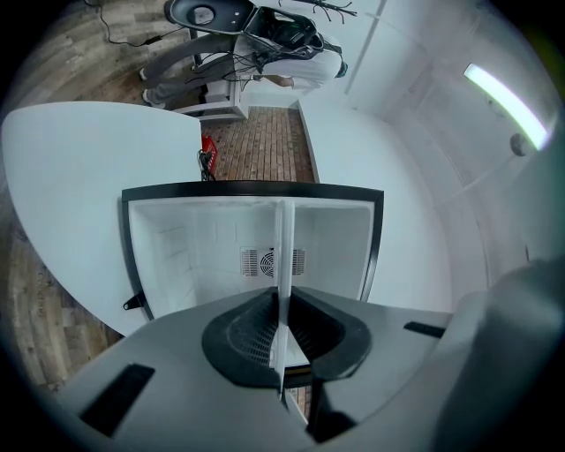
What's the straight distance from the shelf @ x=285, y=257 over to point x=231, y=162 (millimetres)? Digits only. 1239
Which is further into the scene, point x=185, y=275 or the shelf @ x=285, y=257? point x=185, y=275
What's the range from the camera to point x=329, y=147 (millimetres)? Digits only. 1153
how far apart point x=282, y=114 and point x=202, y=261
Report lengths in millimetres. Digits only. 2022
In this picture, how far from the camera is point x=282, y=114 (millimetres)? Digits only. 1530
